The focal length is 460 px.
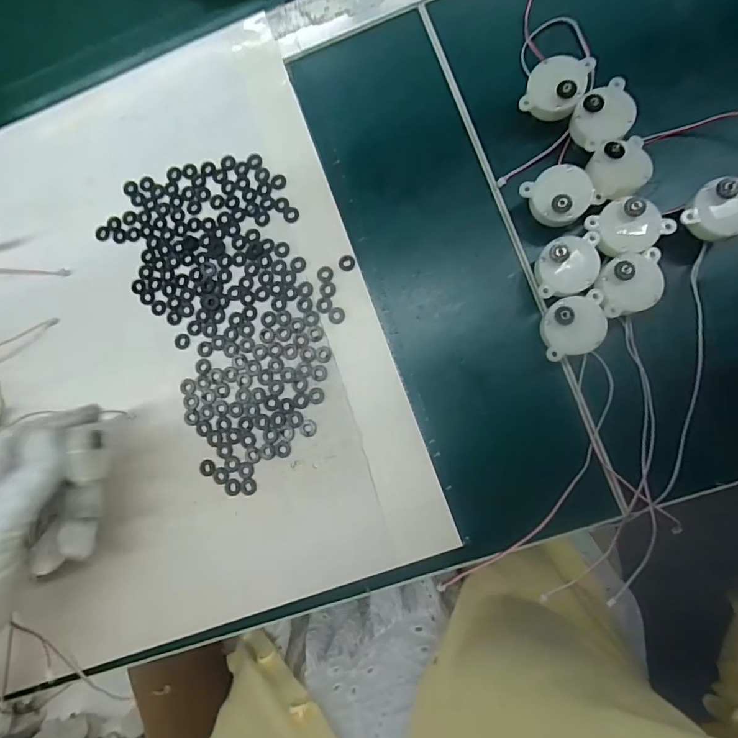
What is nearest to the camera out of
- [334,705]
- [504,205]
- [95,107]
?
[334,705]

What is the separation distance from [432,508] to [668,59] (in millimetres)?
310

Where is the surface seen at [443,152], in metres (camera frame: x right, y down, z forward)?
(0.047, -0.139, 0.293)

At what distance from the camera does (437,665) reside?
9.49 inches

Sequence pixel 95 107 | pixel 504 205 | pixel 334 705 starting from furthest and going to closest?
1. pixel 95 107
2. pixel 504 205
3. pixel 334 705

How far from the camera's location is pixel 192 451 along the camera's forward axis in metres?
0.297

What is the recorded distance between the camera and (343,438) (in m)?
0.288

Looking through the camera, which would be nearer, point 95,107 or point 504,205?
point 504,205

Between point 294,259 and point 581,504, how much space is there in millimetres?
230

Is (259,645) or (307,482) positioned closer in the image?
(307,482)

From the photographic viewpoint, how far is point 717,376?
11.08 inches

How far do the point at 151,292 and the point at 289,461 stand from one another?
0.490ft

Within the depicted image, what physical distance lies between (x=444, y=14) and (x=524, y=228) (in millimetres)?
155

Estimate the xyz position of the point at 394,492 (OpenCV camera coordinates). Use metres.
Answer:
(0.015, 0.075, 0.284)

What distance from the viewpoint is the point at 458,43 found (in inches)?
11.68

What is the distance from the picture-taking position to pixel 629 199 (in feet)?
0.824

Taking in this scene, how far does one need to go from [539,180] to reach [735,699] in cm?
34.8

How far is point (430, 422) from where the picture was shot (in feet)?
0.938

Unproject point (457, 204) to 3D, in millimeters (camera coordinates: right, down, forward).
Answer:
(55, -104, 290)

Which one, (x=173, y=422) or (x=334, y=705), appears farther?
(x=173, y=422)

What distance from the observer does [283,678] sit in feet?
0.887

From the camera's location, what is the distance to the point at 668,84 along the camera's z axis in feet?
0.923

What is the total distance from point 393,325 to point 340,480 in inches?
4.02
